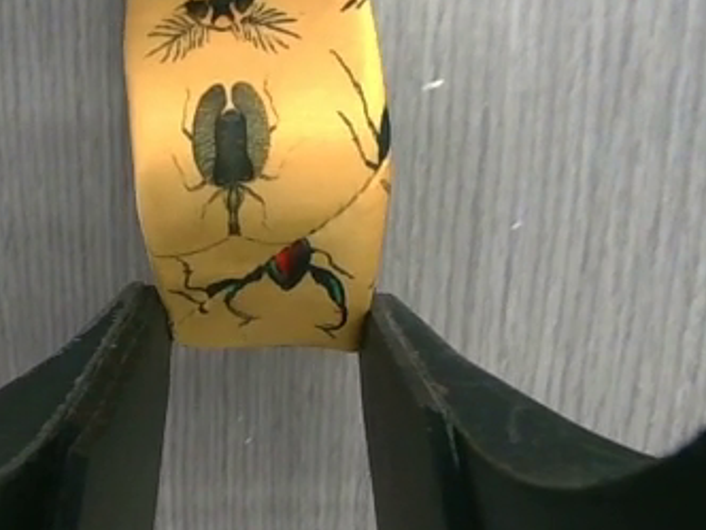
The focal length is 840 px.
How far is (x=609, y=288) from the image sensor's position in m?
0.173

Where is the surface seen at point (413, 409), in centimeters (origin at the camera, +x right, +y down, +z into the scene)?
(0.6, 1.6, 9.2)

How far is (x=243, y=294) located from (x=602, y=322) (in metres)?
0.084

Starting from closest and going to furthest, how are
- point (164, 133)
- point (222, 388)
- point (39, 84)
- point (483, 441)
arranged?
1. point (483, 441)
2. point (164, 133)
3. point (39, 84)
4. point (222, 388)

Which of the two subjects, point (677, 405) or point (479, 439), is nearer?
point (479, 439)

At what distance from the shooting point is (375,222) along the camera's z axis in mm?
119

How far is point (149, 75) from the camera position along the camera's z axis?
0.359 feet

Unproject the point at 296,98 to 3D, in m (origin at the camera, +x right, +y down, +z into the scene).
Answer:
(-0.008, -0.022, 0.109)

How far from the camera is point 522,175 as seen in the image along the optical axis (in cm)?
16.4

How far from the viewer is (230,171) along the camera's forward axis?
0.360ft

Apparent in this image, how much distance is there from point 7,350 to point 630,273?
0.417 feet

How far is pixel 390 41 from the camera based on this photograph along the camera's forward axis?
0.154 metres

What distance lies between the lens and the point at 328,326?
132mm

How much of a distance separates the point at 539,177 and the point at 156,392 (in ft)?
0.277

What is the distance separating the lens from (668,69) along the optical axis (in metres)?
0.159

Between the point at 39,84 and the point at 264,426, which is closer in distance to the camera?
the point at 39,84
